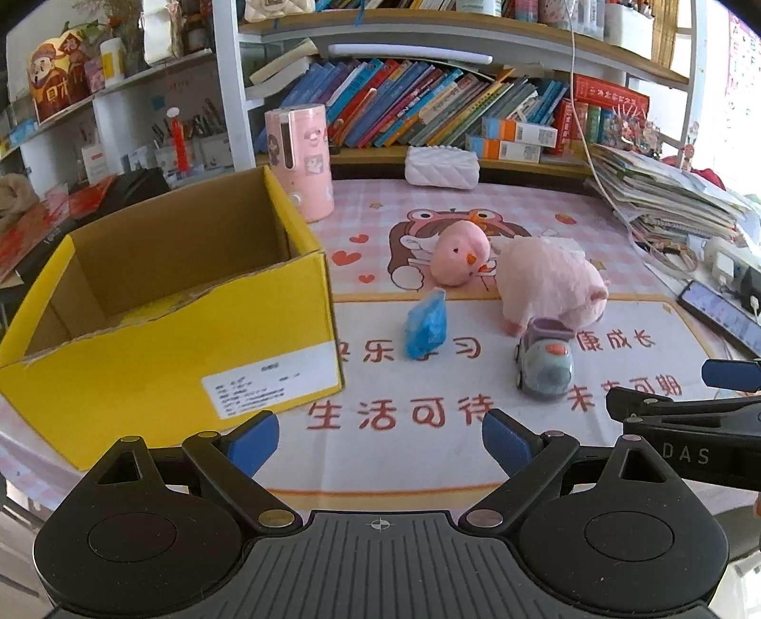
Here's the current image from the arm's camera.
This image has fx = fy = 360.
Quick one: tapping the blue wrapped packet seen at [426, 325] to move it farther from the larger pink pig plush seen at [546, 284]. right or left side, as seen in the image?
Right.
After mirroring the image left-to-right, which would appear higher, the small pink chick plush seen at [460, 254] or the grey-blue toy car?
The small pink chick plush.
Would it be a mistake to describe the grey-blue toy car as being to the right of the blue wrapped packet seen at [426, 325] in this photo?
No.
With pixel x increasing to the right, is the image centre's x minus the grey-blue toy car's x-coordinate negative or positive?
Negative.
